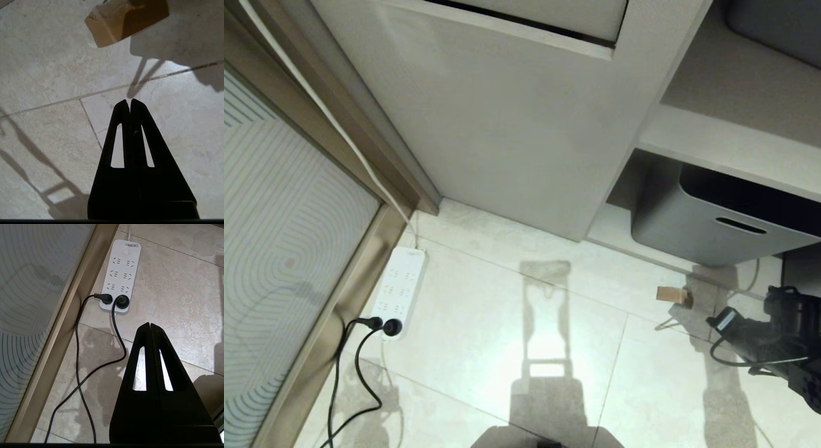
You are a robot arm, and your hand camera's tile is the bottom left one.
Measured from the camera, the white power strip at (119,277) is 60.6 centimeters away.
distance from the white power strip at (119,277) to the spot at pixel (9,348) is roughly 36.3 centimeters
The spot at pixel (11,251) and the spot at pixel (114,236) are 42.9 centimeters apart.
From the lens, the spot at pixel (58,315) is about 51.1 centimeters away.
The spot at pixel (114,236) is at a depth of 65.6 centimeters.
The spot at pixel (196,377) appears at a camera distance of 58.0 centimeters.
